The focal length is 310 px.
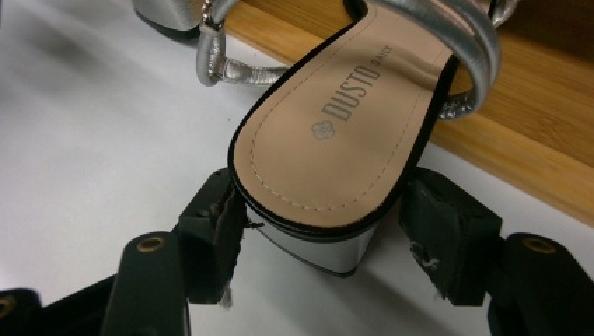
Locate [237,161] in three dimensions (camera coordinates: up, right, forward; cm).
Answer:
(0.2, -1.6, 8.2)

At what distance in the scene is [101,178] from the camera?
156 mm

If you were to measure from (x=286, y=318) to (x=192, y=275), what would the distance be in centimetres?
6.6

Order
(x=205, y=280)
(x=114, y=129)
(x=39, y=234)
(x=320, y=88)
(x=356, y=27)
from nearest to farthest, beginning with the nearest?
(x=205, y=280) < (x=320, y=88) < (x=356, y=27) < (x=39, y=234) < (x=114, y=129)

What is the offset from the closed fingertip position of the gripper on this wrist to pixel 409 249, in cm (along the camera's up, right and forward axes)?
(-2.7, 4.0, 1.8)

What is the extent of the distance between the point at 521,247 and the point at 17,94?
0.847 feet

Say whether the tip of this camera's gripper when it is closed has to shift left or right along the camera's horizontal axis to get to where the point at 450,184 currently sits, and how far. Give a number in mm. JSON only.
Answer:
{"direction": "right", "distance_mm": 33}

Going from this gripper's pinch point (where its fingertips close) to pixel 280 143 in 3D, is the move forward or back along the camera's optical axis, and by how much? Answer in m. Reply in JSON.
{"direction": "back", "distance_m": 0.028}

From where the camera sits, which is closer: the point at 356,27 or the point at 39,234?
the point at 356,27

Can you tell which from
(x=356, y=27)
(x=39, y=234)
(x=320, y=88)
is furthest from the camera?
(x=39, y=234)

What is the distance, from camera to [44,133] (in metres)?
0.172

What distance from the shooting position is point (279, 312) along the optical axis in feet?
0.409

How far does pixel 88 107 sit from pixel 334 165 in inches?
6.54

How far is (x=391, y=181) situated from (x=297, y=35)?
0.411 feet

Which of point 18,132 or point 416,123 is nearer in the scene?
point 416,123

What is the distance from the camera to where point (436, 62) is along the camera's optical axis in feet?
0.346

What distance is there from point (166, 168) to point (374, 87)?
0.112 metres

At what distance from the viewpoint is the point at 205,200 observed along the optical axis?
3.01 inches

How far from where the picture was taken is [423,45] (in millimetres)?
114

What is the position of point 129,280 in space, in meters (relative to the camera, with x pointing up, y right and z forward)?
(-0.021, -0.031, 0.056)

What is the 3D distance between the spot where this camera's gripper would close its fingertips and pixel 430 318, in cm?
6.8

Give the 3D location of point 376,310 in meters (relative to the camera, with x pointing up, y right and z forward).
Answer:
(-0.057, 0.033, 0.122)

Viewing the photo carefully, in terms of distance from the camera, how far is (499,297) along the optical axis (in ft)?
0.211

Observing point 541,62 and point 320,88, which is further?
point 541,62

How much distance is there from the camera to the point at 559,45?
0.531ft

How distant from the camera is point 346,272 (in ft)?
0.412

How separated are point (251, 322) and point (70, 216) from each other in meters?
0.105
